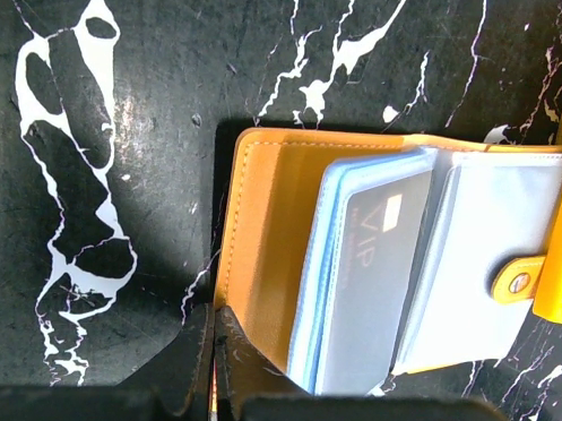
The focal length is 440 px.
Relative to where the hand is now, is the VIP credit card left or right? Right.
